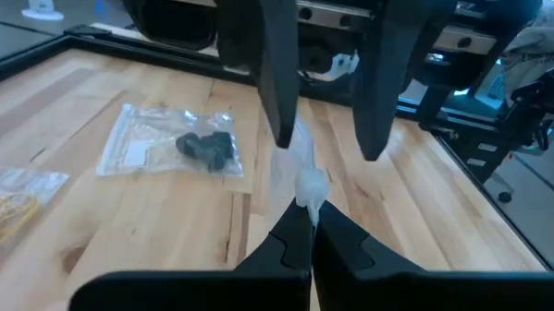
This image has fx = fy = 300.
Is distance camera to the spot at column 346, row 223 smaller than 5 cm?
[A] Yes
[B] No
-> [B]
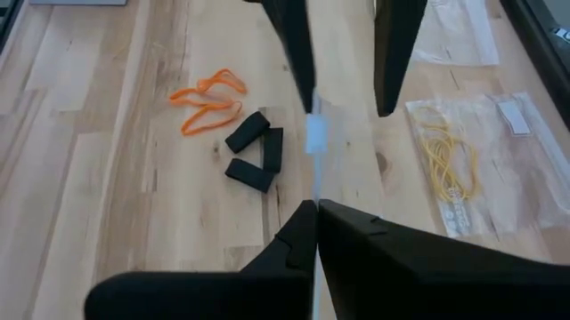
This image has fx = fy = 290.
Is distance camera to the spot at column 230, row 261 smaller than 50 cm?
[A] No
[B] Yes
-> [B]
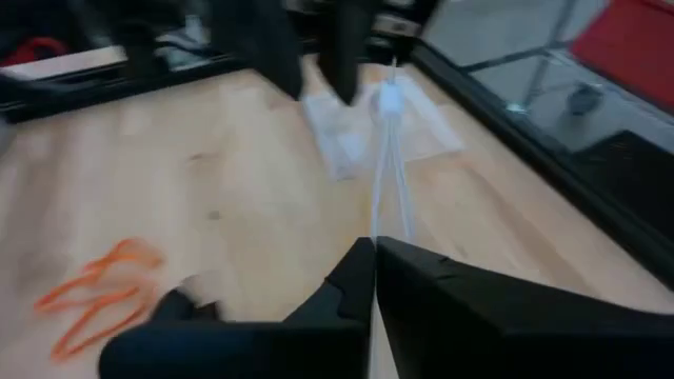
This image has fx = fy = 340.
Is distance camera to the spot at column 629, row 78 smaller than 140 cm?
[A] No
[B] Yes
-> [B]
